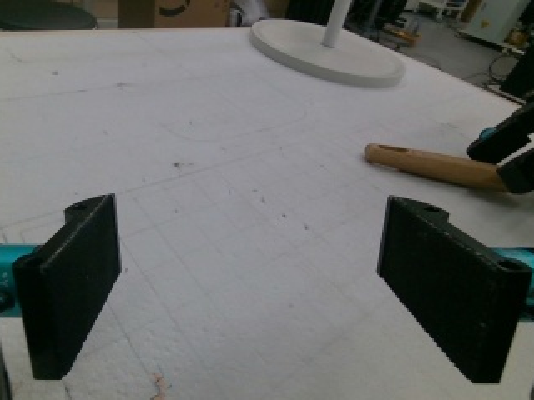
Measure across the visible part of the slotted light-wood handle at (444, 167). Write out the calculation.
Actual size ≈ 9.7 cm
Edge pixels: (366, 152), (499, 179)
Apparent size = √((499 - 366)² + (179 - 152)²) = 136 px
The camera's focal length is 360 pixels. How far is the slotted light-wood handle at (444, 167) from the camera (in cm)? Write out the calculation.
Distance = focal length · actual size / apparent size = 360 · 9.7 / 136 = 25.7 cm
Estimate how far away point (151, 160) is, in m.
0.24
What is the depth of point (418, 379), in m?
0.15
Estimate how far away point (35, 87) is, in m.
0.29
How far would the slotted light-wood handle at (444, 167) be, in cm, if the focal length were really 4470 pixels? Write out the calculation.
Distance = focal length · actual size / apparent size = 4470 · 9.7 / 136 = 318.8 cm
